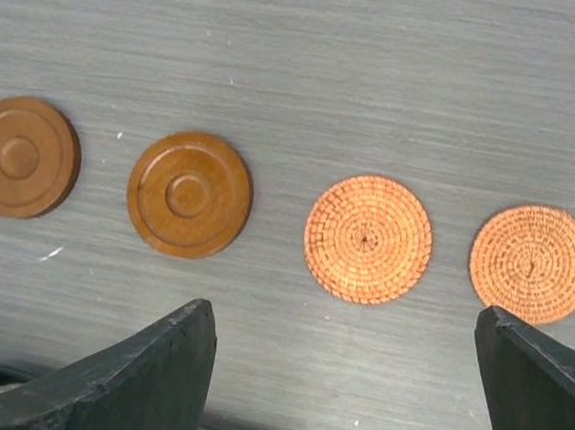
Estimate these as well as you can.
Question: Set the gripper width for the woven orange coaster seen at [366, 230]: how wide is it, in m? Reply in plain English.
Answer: The width across the woven orange coaster seen at [366, 230] works out to 0.106 metres.

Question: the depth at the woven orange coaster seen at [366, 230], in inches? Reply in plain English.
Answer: The distance from the camera to the woven orange coaster seen at [366, 230] is 17.4 inches.

